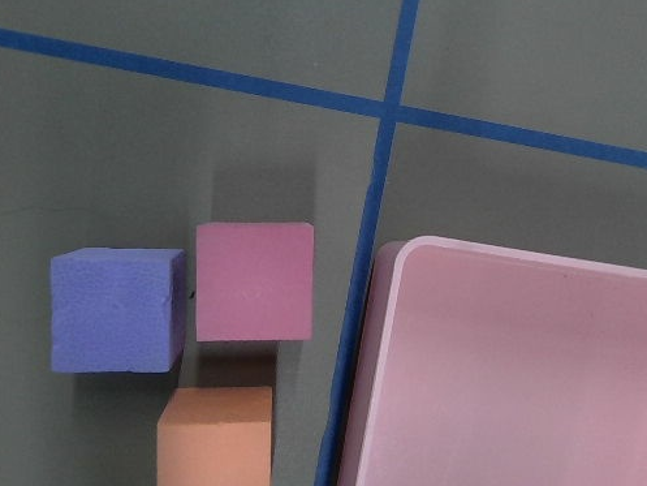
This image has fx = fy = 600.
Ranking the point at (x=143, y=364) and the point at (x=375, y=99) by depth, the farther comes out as the point at (x=375, y=99).
